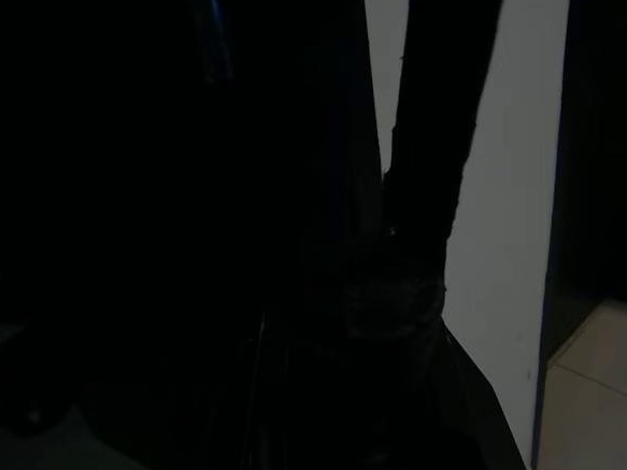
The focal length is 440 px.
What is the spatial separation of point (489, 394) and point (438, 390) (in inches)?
0.74

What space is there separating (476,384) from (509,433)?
2.7 centimetres

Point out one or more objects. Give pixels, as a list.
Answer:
- white wall (518, 183)

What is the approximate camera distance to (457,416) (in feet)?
0.222

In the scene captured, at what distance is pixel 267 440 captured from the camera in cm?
6.8

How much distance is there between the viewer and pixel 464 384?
7.2 cm

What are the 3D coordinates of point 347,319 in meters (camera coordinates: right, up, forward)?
(0.005, -0.013, 0.068)

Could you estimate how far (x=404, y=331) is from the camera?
0.212ft

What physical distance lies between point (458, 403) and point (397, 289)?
2.0 cm

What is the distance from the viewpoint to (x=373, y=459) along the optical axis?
0.242ft

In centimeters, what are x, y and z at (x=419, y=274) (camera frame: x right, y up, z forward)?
(1.9, -0.7, 7.7)

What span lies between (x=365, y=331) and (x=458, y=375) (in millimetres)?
20

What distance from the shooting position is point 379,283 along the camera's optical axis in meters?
0.075

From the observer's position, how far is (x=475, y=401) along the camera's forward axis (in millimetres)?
72

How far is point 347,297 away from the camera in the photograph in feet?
0.241
